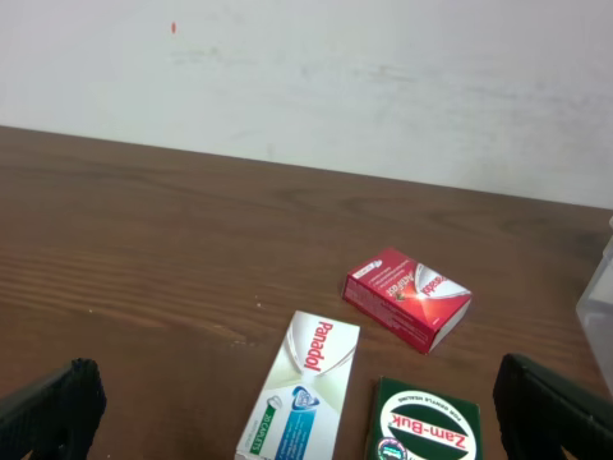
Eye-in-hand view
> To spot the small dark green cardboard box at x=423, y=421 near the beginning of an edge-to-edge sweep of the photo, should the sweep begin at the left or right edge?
right
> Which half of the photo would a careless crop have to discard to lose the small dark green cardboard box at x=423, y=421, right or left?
right
